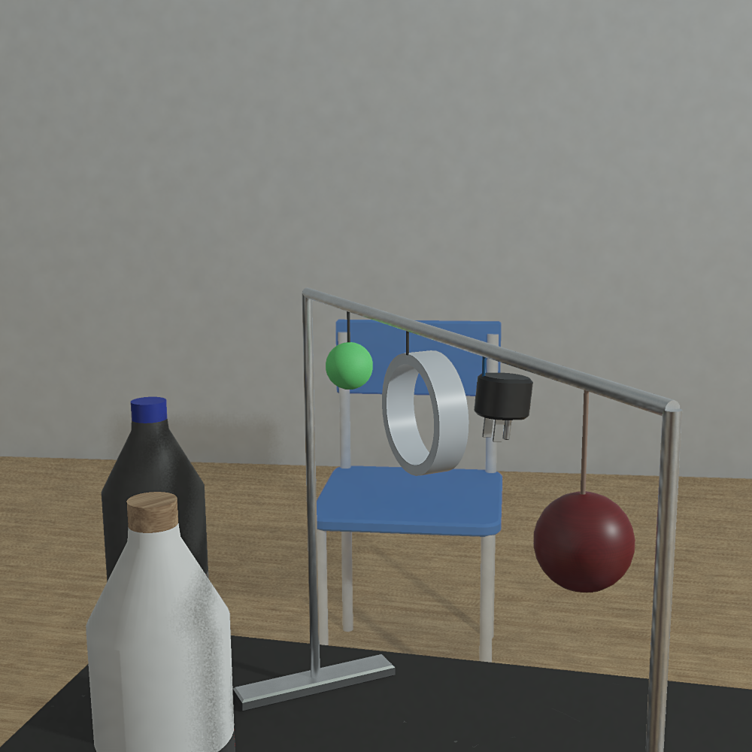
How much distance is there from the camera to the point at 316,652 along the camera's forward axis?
102.1cm

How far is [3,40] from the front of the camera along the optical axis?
4.126 meters

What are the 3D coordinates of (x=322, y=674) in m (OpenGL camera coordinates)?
(-0.053, -0.296, -1.033)

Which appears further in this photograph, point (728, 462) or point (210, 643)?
point (728, 462)

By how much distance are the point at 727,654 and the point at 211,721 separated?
91.83 inches

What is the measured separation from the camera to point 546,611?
2.940 m

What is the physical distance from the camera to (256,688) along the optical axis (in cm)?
100.8

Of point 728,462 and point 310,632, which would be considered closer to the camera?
point 310,632

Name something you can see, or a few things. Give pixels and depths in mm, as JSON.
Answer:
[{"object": "ball", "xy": [349, 365], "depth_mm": 857}]

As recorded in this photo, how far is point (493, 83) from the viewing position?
3.925 metres

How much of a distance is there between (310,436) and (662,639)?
49.5 centimetres

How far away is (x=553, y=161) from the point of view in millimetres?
3957

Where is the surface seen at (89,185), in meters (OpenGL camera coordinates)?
(-1.155, 0.767, -4.205)

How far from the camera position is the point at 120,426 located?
173.45 inches

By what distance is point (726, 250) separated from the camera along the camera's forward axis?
394.5cm

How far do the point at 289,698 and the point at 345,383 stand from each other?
34.2cm

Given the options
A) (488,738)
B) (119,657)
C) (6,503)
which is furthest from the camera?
(6,503)

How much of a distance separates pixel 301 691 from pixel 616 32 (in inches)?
132.55
